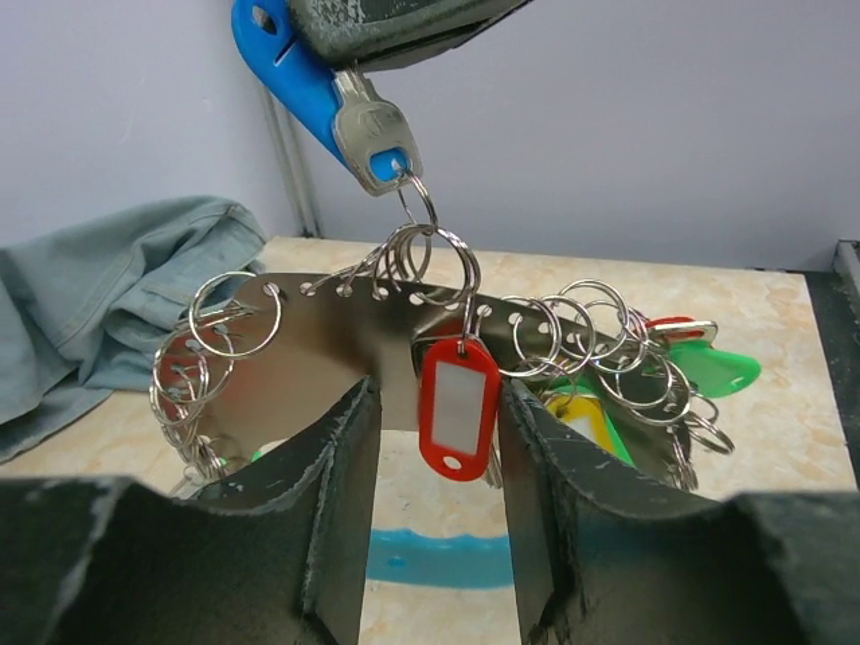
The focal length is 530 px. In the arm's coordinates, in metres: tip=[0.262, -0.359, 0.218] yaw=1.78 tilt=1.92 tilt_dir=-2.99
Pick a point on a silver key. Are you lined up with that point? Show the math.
Silver key: pixel (371, 126)
Where the gripper would land, going straight down: (440, 390)
Error right in the image ≈ -0.003 m
Error up in the image ≈ -0.003 m
Image right, in the arm's axes = (cos(yaw), sin(yaw)) = (cos(1.78), sin(1.78)) = (-0.208, 0.978)
Image up, in the arm's axes = (-sin(yaw), cos(yaw)) = (-0.978, -0.208)
Move = error right · image right + error up · image up = -0.003 · (-0.208, 0.978) + (-0.003) · (-0.978, -0.208) = (0.004, -0.002) m
Goal = tip + move = (0.262, -0.359) + (0.004, -0.002) = (0.266, -0.361) m
Distance to move = √(0.004² + (-0.002)²) = 0.004 m
Lined up (within 0.02 m)? 0.004 < 0.02, so yes
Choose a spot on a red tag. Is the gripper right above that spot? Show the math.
Red tag: pixel (458, 399)
Where the gripper would land, going straight down: (440, 390)
Error right in the image ≈ 0.005 m
Error up in the image ≈ -0.008 m
Image right, in the arm's axes = (cos(yaw), sin(yaw)) = (cos(1.78), sin(1.78)) = (-0.208, 0.978)
Image up, in the arm's axes = (-sin(yaw), cos(yaw)) = (-0.978, -0.208)
Move = error right · image right + error up · image up = 0.005 · (-0.208, 0.978) + (-0.008) · (-0.978, -0.208) = (0.007, 0.007) m
Goal = tip + move = (0.262, -0.359) + (0.007, 0.007) = (0.269, -0.352) m
Distance to move = √(0.007² + 0.007²) = 0.010 m
Lined up (within 0.02 m)? 0.010 < 0.02, so yes
